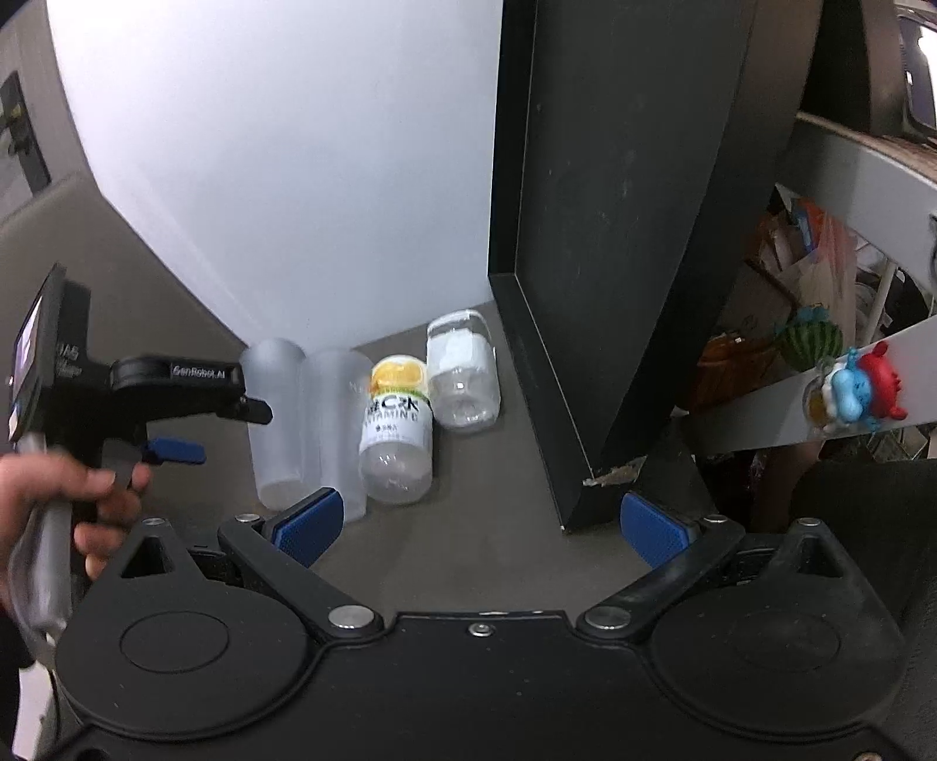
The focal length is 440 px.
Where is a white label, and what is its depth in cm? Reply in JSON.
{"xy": [462, 349], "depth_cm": 37.6}
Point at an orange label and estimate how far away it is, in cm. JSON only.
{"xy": [396, 428], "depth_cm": 33.9}
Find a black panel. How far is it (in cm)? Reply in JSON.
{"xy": [586, 263], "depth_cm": 30.3}
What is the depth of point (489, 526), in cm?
31.7
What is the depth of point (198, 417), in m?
0.379
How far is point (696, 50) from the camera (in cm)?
12.9
